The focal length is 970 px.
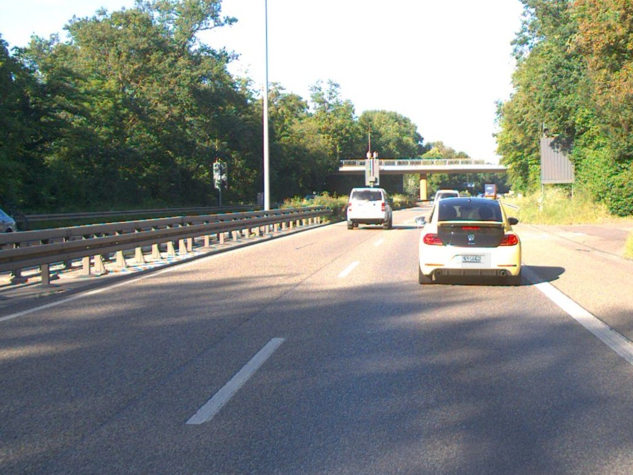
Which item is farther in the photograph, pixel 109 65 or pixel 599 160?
pixel 109 65

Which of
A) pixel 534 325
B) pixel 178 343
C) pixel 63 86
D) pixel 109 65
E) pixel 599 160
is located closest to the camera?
pixel 178 343

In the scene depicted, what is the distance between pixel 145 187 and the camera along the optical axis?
3086 inches

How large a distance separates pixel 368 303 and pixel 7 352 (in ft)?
18.2

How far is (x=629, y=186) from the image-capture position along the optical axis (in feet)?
140

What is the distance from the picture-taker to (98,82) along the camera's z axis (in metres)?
69.8

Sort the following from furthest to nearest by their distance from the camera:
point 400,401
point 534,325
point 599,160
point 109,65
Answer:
point 109,65
point 599,160
point 534,325
point 400,401

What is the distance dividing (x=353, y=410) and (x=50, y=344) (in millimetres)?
4503

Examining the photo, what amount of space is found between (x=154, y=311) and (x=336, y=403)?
6320 millimetres

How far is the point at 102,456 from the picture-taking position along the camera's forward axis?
602 centimetres

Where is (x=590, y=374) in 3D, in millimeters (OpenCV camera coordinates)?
(2414, 1160, 8435)

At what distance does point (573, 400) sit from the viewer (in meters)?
7.38

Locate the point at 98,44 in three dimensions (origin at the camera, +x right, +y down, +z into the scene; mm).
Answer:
(-17100, -14493, 78050)

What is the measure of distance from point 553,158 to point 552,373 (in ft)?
175

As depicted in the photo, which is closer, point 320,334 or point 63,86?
point 320,334

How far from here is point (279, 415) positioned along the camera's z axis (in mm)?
7024

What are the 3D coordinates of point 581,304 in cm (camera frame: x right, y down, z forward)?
(387, 94, 1397)

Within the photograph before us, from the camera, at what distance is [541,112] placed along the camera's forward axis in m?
56.5

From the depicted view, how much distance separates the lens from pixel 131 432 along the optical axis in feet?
21.5

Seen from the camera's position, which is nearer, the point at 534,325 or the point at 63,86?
the point at 534,325

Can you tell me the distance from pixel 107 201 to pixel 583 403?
2554 inches

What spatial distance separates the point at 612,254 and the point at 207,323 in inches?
657

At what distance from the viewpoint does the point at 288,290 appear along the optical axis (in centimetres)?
1609
